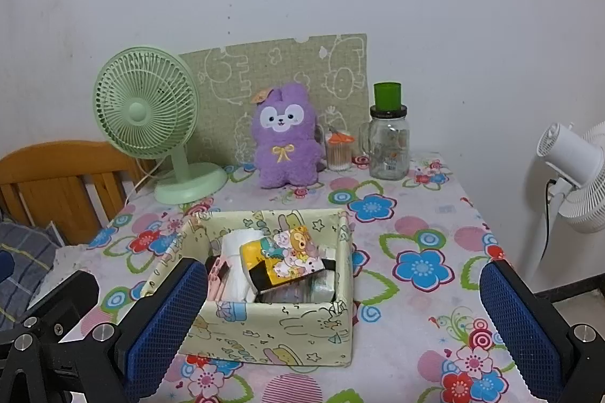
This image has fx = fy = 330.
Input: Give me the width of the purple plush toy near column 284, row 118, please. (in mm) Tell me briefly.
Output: 122 millimetres
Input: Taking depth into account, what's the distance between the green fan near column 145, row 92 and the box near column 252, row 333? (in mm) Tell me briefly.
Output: 442 millimetres
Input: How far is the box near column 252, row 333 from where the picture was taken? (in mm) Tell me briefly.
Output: The camera is 261 millimetres from the box near column 252, row 333.
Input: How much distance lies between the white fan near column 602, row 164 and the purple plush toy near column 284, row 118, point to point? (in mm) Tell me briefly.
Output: Looks like 719 millimetres.
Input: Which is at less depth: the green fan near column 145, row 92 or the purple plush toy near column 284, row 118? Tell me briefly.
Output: I'd say the green fan.
